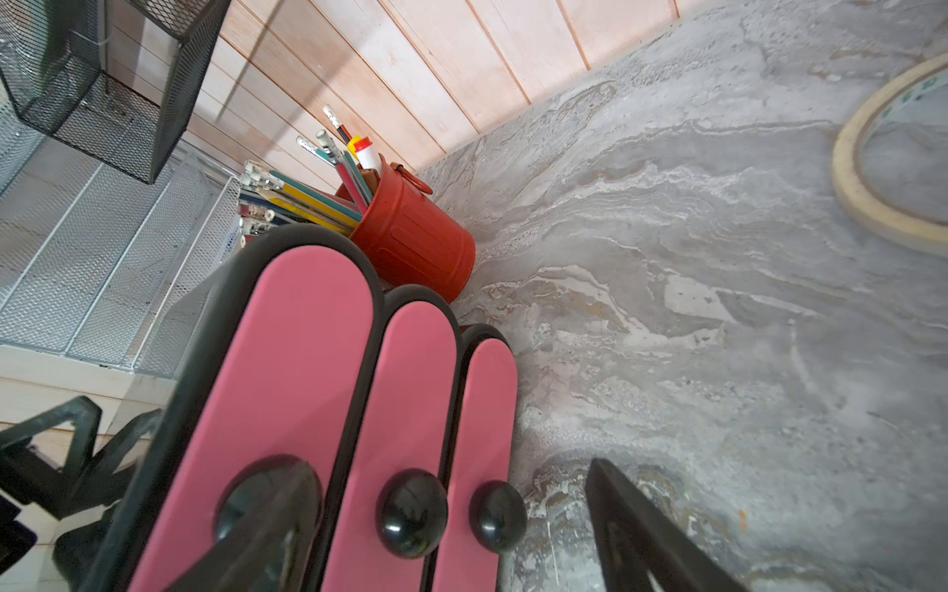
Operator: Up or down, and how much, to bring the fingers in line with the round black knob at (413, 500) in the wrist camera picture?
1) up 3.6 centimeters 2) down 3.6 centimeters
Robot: 2)
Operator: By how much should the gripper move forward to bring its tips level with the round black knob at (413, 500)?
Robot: 1.8 centimeters
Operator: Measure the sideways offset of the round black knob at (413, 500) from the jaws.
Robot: left 1.7 centimeters
